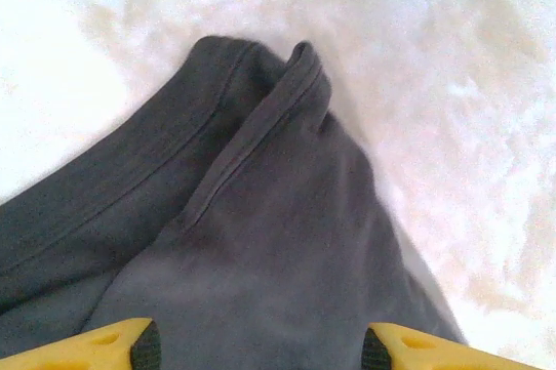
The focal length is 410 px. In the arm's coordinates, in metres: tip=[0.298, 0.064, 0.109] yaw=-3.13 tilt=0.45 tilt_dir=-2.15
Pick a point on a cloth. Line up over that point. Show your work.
Cloth: at (225, 218)
Spot straight below the gripper: (210, 256)
Error right in the picture ~ 0.006 m
Error up in the picture ~ 0.016 m
Picture right, in the arm's axes = (cos(yaw), sin(yaw)) = (cos(-3.13), sin(-3.13)) = (-1.000, -0.012)
Picture up, in the arm's axes = (-sin(yaw), cos(yaw)) = (0.012, -1.000)
Move = error right * picture right + error up * picture up = 0.006 * (-1.000, -0.012) + 0.016 * (0.012, -1.000) = (-0.006, -0.016) m
Target = tip + move = (0.298, 0.064) + (-0.006, -0.016) = (0.292, 0.048) m
Distance to move = sqrt((-0.006)**2 + (-0.016)**2) = 0.017 m
Lined up before the move (within 0.02 m)? 0.017 < 0.02, so yes
